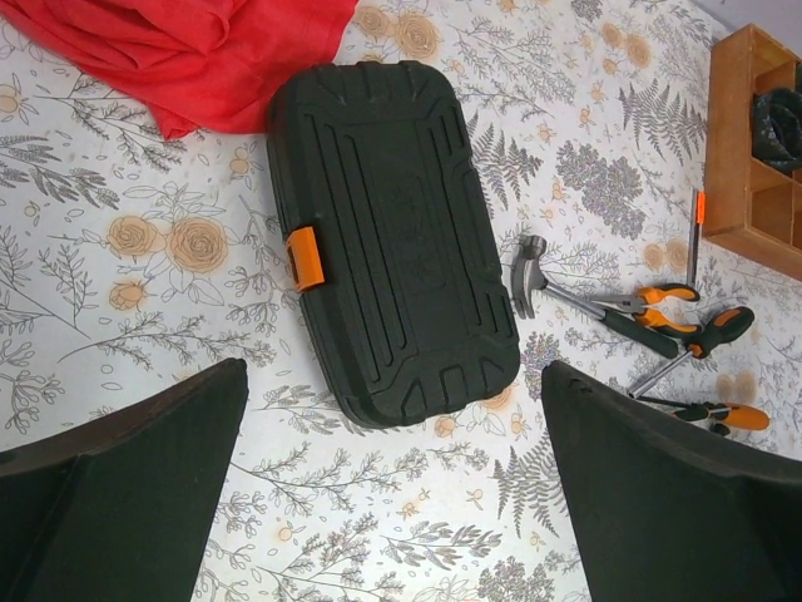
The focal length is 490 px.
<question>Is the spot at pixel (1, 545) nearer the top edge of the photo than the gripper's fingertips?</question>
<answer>No.</answer>
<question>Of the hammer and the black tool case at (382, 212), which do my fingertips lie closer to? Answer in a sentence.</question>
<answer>The black tool case — that one's closer.</answer>
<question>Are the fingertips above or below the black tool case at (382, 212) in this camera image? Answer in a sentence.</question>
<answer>The fingertips appear below the black tool case at (382, 212) in the camera image.</answer>
